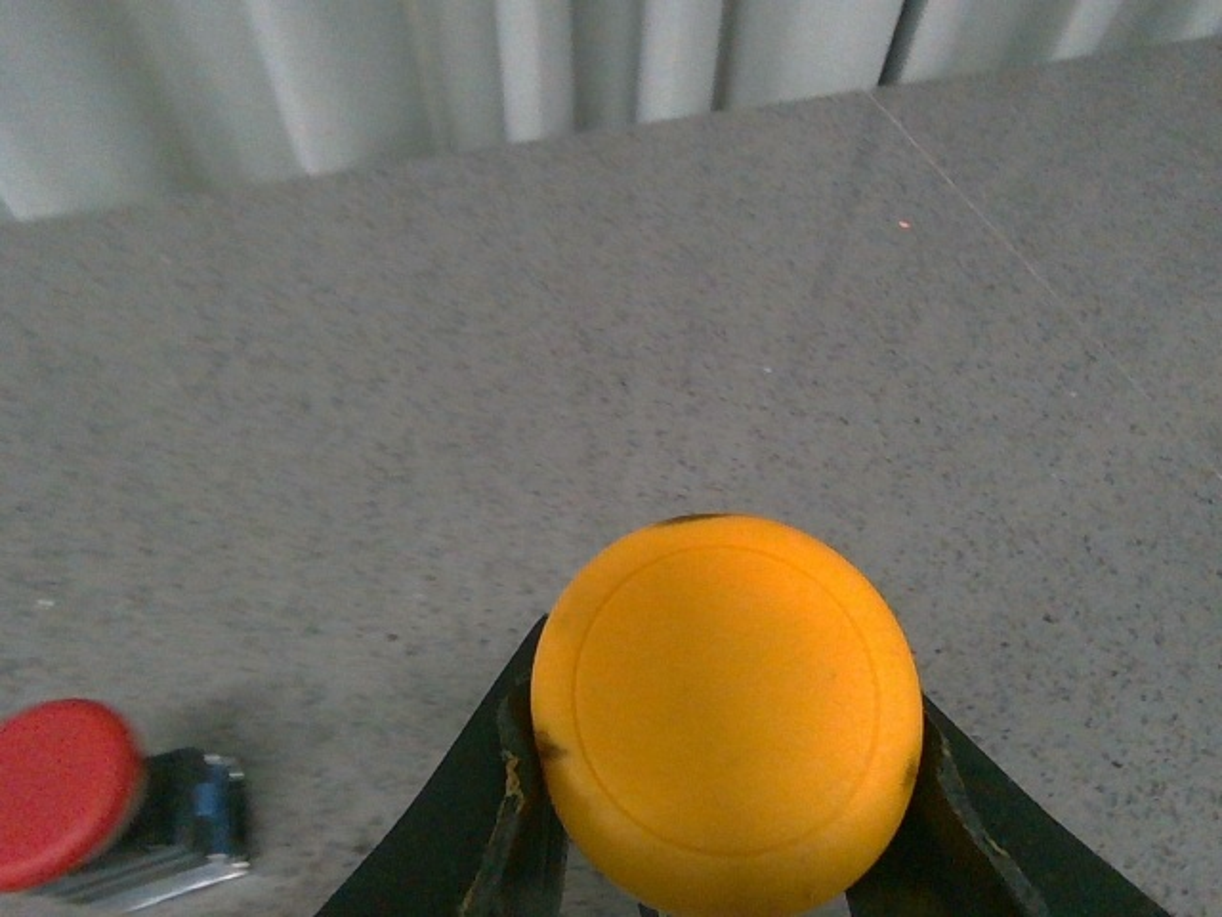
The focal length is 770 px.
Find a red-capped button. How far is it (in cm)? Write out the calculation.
Location: (69, 753)
Endpoints: (71, 700), (71, 870)
Apparent size = 870 - 700 = 170 px
Real size ≈ 3.3 cm
Distance = focal length · real size / apparent size = 770 · 3.3 / 170 = 14.9 cm
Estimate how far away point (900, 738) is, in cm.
7.0
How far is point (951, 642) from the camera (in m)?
0.259
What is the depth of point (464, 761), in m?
0.069
